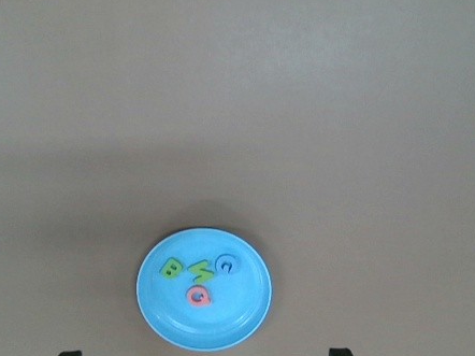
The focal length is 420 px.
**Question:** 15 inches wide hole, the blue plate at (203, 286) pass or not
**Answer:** Yes.

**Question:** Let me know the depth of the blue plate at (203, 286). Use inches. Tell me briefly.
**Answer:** The z-distance from the camera to the blue plate at (203, 286) is 24.7 inches.

